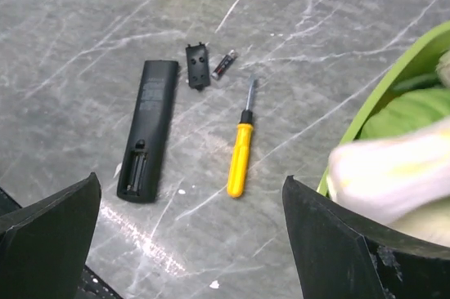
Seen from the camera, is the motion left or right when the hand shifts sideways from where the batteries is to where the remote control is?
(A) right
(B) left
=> B
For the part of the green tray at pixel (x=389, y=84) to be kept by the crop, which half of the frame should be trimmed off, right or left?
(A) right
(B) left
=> B
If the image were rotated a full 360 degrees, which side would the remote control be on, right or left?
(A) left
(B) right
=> A
